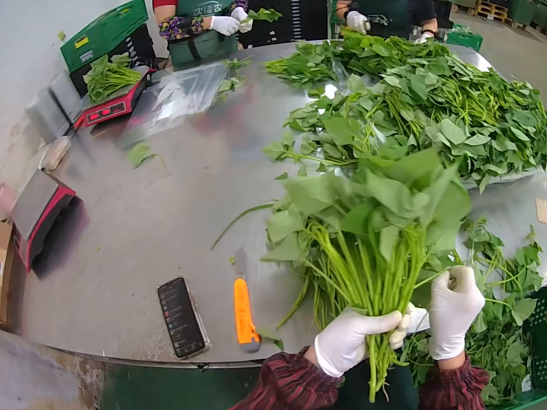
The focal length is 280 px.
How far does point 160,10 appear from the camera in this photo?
99.8cm

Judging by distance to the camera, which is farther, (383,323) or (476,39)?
(476,39)

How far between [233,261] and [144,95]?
3.325ft

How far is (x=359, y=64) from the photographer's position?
865 millimetres

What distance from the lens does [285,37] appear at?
2.380 meters

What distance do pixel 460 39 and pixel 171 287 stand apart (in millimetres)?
3647

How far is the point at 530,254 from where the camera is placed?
16.89 inches

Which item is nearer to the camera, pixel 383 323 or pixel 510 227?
pixel 383 323

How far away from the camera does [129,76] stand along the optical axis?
102.4cm

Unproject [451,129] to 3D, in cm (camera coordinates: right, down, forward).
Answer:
(35.4, -16.3, 47.0)

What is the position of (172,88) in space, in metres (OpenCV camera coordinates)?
(-0.477, -0.505, 1.111)

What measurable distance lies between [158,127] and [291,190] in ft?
2.585

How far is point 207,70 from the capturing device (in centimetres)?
111.5

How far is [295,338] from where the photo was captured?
0.469 m

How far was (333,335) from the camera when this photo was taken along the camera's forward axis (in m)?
0.293

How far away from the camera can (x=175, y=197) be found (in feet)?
2.378

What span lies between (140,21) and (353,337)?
7.585 ft

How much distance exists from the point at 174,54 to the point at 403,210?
4.655ft

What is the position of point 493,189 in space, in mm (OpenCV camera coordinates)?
(587, -48, 579)

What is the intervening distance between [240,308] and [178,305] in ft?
0.454

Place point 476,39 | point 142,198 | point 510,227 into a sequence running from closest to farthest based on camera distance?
point 510,227 < point 142,198 < point 476,39

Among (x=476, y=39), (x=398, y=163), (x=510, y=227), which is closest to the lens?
(x=398, y=163)

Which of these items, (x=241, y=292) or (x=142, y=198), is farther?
(x=142, y=198)
